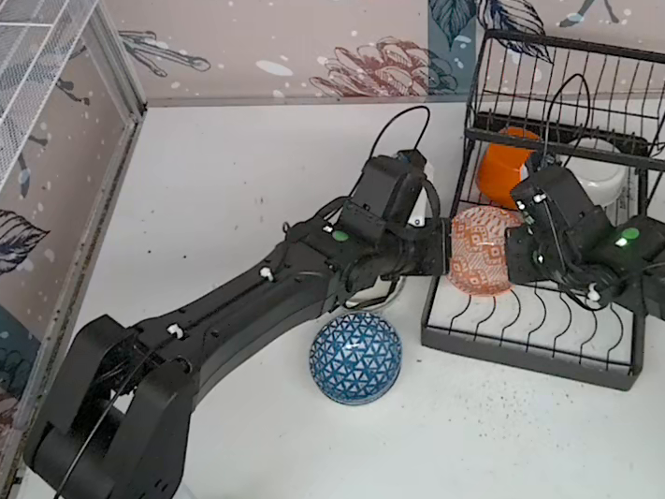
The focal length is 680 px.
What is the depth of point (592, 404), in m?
0.885
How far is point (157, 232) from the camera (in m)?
1.065
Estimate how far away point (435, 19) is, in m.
1.161
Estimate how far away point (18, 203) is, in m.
0.957
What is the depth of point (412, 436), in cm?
86.2
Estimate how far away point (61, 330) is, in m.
1.003
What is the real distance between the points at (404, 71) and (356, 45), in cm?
10.1
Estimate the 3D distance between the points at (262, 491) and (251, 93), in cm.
69.5
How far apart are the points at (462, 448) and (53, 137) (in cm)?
74.5
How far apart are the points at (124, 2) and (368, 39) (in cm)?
40.4
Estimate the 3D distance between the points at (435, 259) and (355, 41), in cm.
54.0
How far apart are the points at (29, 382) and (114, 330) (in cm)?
61.7
